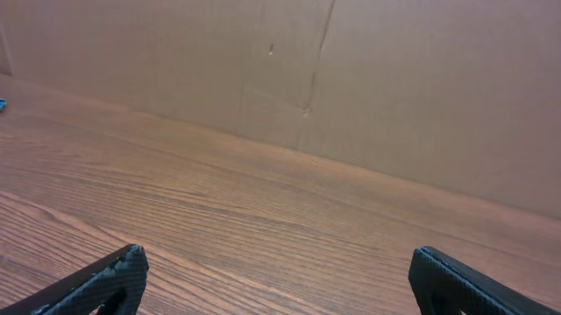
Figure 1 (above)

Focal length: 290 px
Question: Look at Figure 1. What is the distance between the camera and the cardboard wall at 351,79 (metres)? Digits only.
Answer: 0.572

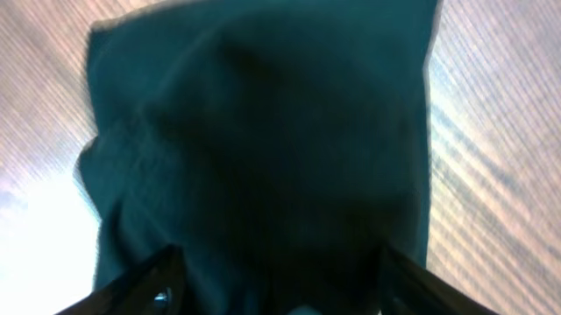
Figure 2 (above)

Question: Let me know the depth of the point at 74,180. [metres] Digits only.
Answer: 0.200

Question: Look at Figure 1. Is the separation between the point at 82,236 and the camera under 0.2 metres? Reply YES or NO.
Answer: NO

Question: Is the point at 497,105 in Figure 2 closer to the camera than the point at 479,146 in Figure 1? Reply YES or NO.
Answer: YES

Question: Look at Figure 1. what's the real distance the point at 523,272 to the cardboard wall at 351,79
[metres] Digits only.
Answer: 0.414

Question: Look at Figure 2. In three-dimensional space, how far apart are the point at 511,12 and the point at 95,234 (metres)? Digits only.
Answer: 0.317

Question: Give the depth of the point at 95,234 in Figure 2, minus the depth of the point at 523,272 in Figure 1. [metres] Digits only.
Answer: -0.188

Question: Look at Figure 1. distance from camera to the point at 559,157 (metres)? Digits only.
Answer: 0.527

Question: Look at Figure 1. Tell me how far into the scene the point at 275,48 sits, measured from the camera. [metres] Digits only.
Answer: 0.588

